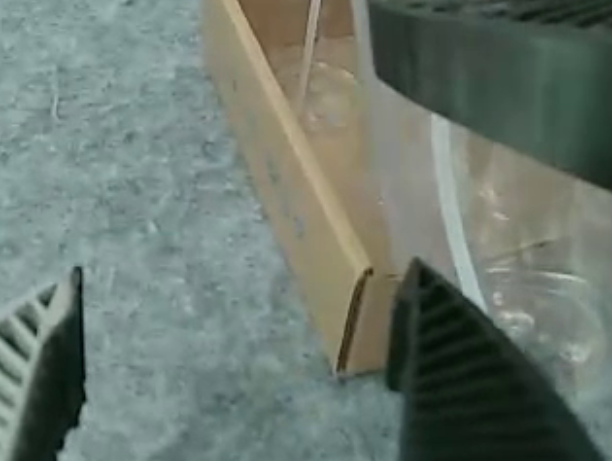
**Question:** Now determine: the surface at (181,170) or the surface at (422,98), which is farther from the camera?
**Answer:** The surface at (181,170)

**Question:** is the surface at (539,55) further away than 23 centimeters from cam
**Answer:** No

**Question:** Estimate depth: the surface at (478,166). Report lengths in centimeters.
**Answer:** 15.5 centimeters

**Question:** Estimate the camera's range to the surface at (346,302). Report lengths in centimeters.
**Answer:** 22.2 centimeters

